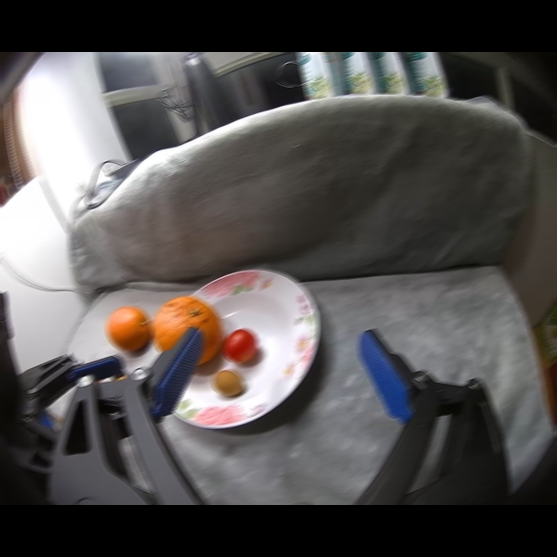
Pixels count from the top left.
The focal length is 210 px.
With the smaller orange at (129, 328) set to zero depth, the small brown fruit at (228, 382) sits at -6.0 cm.
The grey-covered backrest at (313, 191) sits 18.3 cm from the camera.
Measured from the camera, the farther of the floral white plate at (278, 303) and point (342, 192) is the floral white plate at (278, 303).
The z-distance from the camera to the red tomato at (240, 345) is 18.1 cm.
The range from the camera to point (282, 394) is 13.8 cm.
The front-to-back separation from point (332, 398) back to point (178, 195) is 5.2 cm.
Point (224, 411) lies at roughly 14.4 cm from the camera.
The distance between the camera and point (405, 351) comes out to 15.7 cm.
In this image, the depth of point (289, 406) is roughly 15.4 cm.
